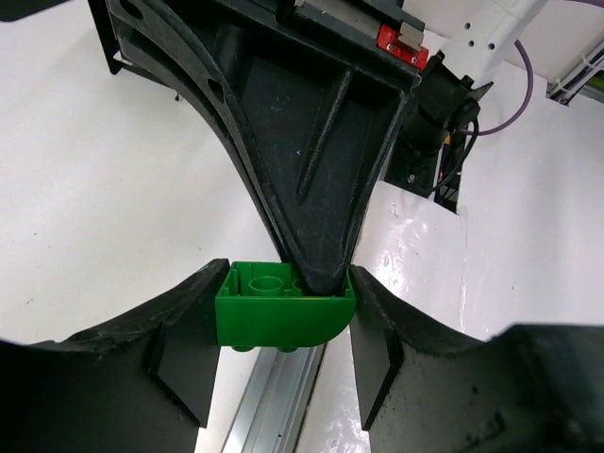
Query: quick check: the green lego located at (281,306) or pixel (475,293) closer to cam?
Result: The green lego located at (281,306) is nearer the lens.
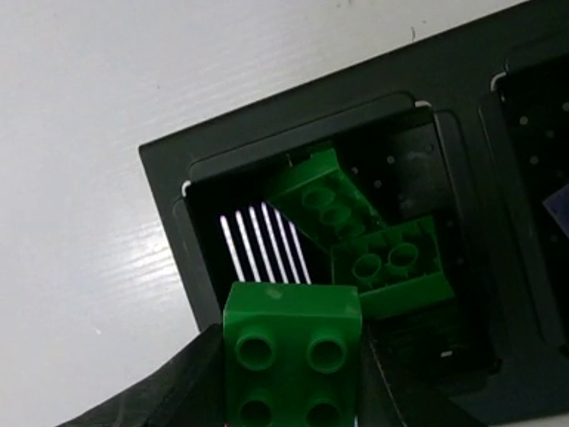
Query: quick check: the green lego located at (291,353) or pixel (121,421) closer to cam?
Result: Pixel (121,421) is nearer the lens.
